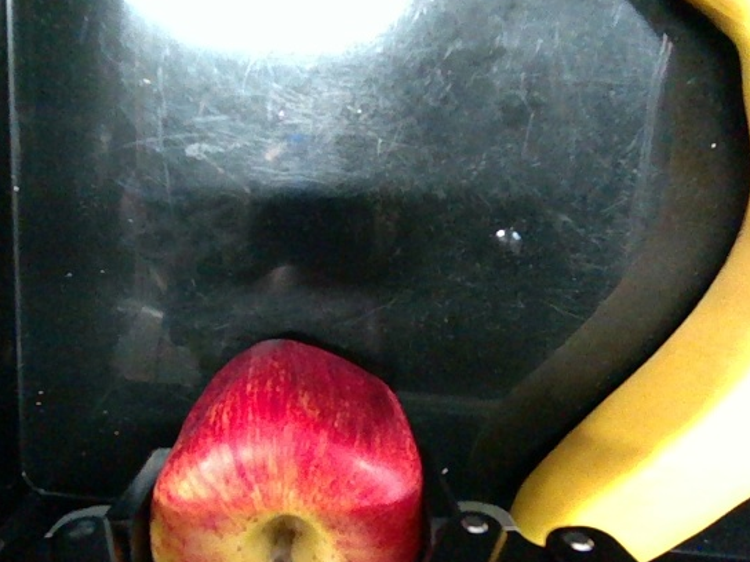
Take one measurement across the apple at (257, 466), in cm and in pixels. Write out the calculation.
Actual span ≈ 5.9 cm
Edges: (163, 466), (421, 466)
Span in pixels = 421 - 163 = 258 px
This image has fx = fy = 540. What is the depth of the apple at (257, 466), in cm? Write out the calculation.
Distance from the camera = focal length * actual span / span in pixels = 540 * 5.9 / 258 = 12.3 cm
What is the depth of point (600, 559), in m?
0.097
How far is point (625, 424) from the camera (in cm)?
16.3
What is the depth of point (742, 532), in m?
0.201
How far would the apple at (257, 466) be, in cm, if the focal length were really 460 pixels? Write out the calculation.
Distance from the camera = focal length * actual span / span in pixels = 460 * 5.9 / 258 = 10.5 cm
